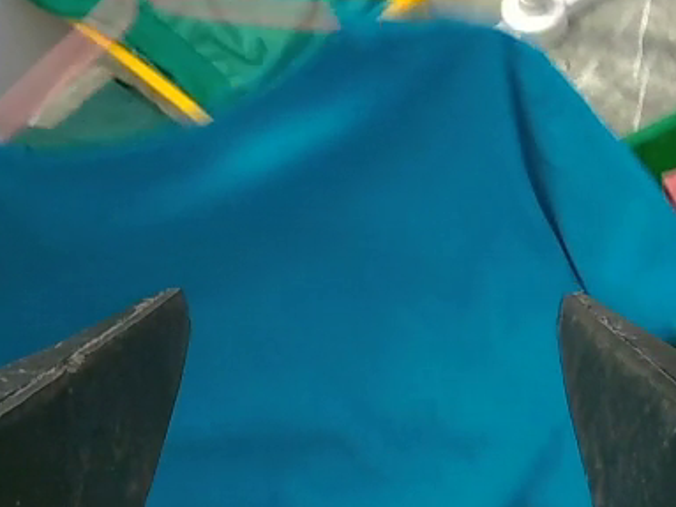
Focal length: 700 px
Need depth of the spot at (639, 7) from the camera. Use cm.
The depth is 59.9 cm.
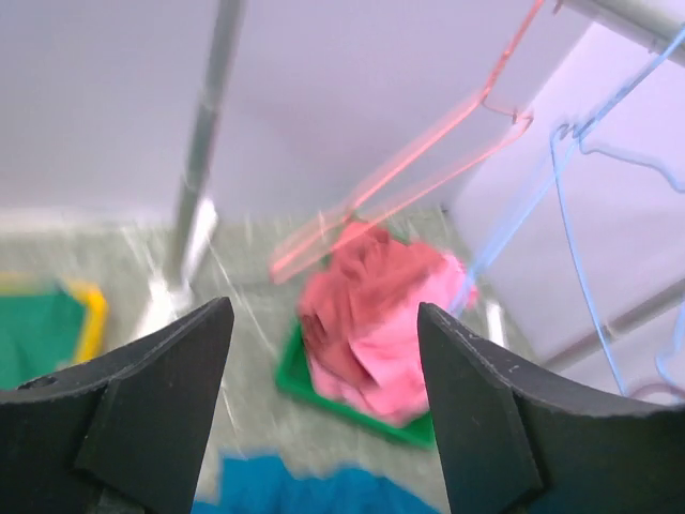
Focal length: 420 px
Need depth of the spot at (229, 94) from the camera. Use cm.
The depth is 57.9 cm.
